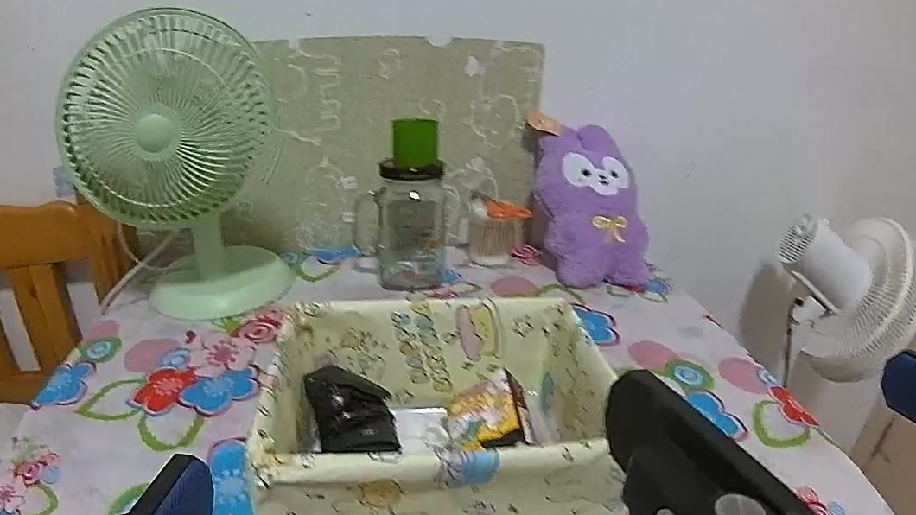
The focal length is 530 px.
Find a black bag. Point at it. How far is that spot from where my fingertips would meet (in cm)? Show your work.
Where the fingertips would meet: at (417, 449), depth ≈ 13.1 cm
Black bag: at (348, 408), depth ≈ 33.2 cm
Ahead = object depth - fingertip depth = 33.2 - 13.1 = 20.1 cm
Right of the fingertips ≈ -4.4 cm
Down from the fingertips ≈ 2.7 cm
Total distance = sqrt(ahead^2 + right^2 + down^2) = sqrt(20.1^2 + (-4.4)^2 + 2.7^2) = 20.8 cm
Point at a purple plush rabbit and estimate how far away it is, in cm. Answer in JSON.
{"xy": [594, 208], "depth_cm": 61.1}
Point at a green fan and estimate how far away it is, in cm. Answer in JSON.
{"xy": [171, 139], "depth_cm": 41.7}
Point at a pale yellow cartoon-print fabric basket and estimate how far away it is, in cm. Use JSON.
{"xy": [439, 486], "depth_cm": 23.8}
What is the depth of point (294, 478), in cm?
22.5
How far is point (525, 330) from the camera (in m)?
0.376
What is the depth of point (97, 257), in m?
0.643
